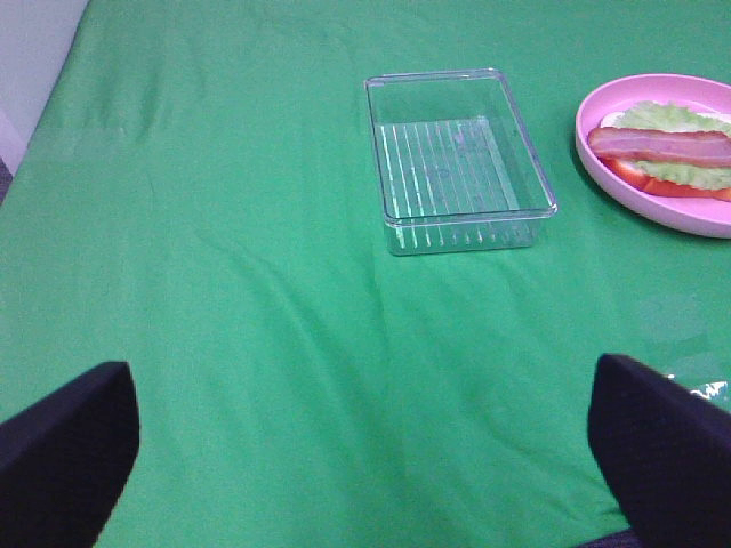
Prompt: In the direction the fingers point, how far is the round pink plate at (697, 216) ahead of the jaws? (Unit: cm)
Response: 32.3

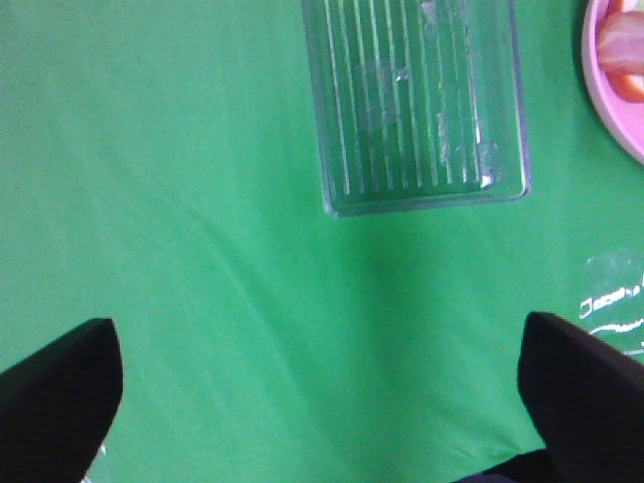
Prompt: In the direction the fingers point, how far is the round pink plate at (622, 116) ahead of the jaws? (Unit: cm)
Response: 24.8

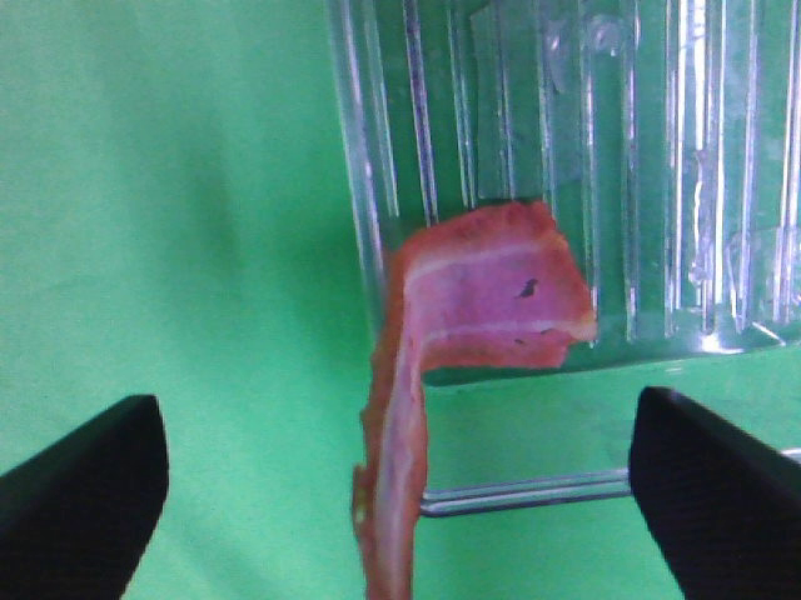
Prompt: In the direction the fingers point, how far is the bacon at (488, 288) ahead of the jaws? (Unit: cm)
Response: 5.9

